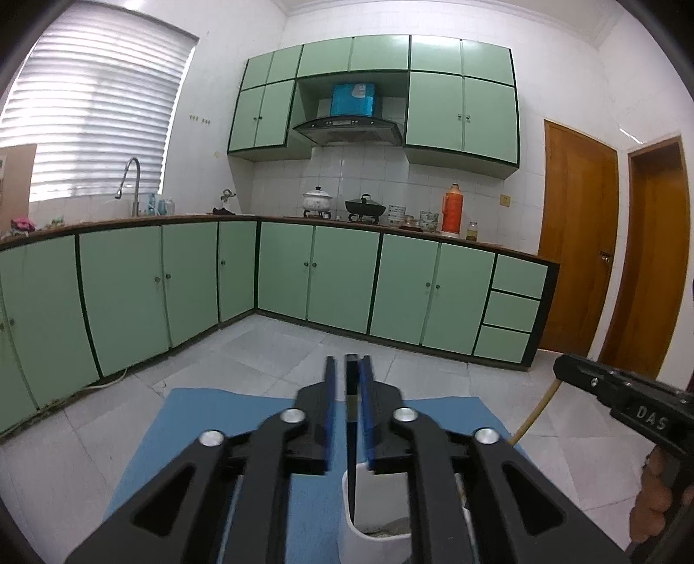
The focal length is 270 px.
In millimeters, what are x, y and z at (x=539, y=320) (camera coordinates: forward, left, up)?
(1383, -1240, -162)

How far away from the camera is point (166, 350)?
1223 millimetres

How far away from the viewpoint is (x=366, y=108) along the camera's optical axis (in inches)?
65.01

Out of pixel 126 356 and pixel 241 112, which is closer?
pixel 126 356

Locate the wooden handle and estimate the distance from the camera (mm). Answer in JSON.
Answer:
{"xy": [536, 412], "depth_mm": 165}

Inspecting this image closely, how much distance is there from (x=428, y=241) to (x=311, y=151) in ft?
4.604

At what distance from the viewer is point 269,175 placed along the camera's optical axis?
2345 millimetres

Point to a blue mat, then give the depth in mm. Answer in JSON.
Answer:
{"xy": [204, 417], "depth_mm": 328}

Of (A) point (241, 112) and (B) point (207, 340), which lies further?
(A) point (241, 112)

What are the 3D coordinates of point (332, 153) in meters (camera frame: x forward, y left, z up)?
(2.106, 0.132, 1.245)

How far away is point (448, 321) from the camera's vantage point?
1598 mm

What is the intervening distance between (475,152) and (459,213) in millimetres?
433

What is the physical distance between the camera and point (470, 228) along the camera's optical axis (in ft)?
4.956

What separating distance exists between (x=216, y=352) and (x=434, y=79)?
2.291 m

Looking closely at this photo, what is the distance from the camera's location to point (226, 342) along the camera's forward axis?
156.0 centimetres

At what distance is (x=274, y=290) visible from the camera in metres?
1.975

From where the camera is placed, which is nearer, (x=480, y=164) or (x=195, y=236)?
(x=195, y=236)

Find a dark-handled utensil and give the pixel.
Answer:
[350,434]

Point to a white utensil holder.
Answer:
(371, 524)

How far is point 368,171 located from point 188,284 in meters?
1.628

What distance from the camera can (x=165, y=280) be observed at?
1167 millimetres
